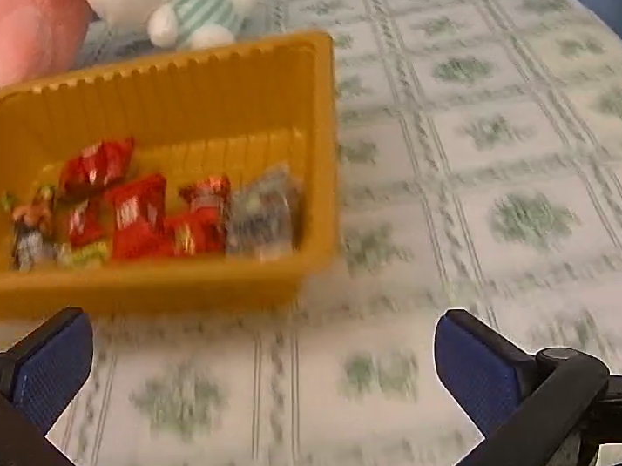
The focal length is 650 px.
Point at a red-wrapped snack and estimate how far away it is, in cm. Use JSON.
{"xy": [103, 163], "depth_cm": 44.1}
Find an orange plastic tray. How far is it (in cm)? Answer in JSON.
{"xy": [244, 108], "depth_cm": 46.0}
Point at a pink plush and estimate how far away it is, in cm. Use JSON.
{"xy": [6, 30], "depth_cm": 51.2}
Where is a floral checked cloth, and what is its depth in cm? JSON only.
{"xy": [529, 178], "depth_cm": 37.4}
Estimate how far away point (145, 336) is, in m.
0.345
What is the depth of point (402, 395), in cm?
28.1
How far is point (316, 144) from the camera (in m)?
0.345
